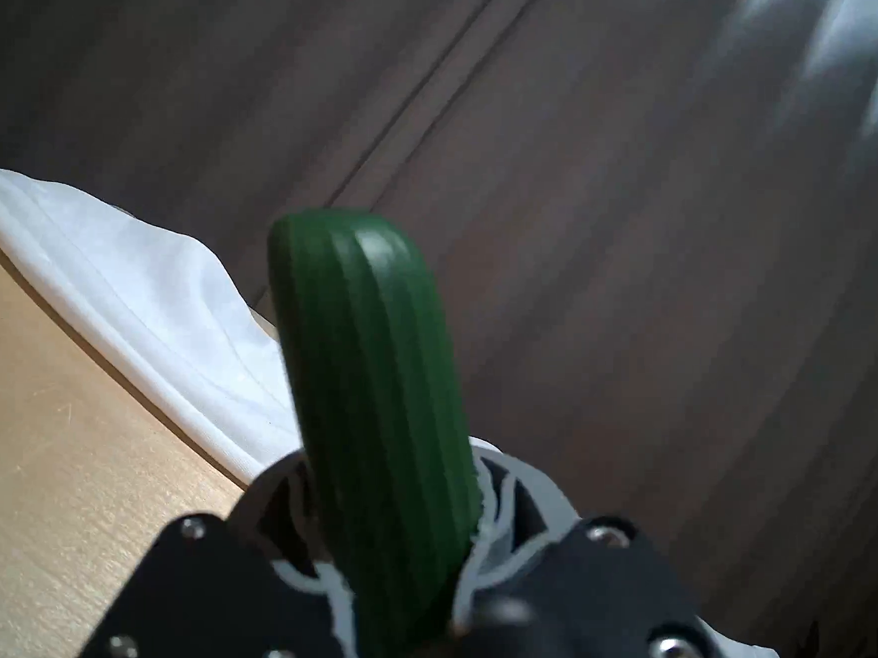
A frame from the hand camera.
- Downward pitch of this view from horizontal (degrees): 5
